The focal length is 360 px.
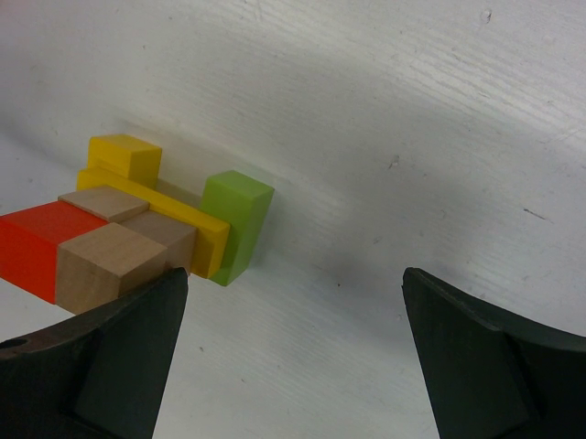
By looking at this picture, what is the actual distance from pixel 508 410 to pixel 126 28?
211 mm

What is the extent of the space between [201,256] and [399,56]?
0.118 metres

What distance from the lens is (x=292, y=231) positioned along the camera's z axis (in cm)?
18.3

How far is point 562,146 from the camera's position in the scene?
14.0cm

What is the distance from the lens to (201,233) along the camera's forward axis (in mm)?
154

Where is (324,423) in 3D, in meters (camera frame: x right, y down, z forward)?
(0.014, 0.118, 0.211)

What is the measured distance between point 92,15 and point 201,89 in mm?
67

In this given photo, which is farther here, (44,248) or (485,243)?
(485,243)

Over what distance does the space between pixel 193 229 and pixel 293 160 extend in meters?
0.057

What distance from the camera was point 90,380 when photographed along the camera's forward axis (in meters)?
0.079

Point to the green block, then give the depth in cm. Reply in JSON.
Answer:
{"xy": [236, 222], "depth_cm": 16.3}

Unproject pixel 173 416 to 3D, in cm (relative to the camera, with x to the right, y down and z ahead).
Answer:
(-8.8, 13.2, 24.6)

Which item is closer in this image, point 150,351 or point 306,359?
point 150,351

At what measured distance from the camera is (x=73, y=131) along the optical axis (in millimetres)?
200

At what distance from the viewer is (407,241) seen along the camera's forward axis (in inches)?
6.60

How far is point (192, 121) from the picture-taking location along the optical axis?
0.180 meters

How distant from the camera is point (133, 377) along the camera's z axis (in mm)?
99

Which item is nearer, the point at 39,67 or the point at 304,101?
the point at 304,101
